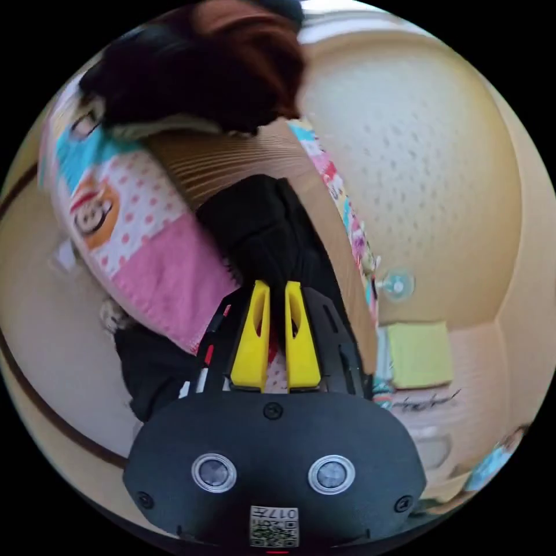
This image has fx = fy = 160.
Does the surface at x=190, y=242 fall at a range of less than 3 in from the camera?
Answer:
no
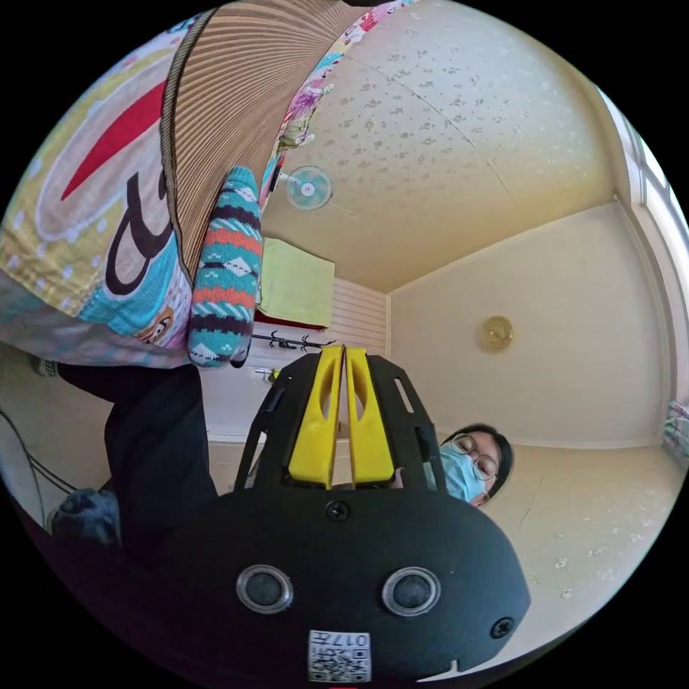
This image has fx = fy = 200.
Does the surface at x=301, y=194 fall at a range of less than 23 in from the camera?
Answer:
no
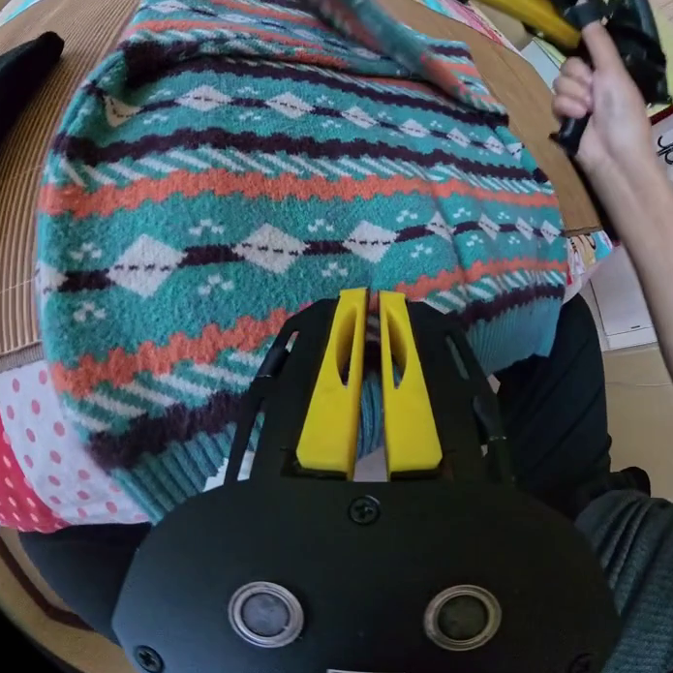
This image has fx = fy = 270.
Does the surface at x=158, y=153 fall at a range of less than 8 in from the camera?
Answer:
yes
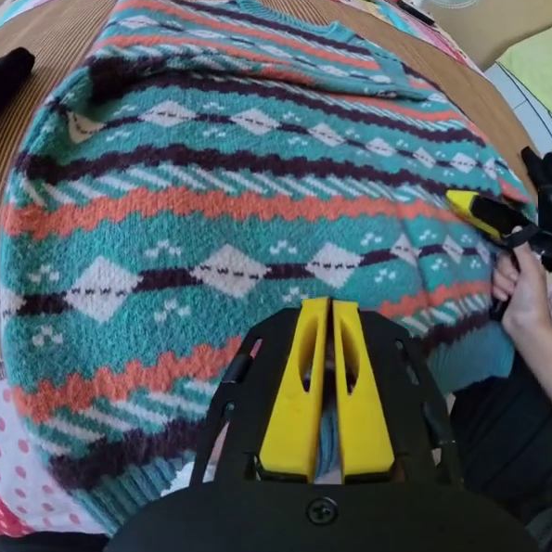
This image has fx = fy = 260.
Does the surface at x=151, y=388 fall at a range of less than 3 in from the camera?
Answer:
no
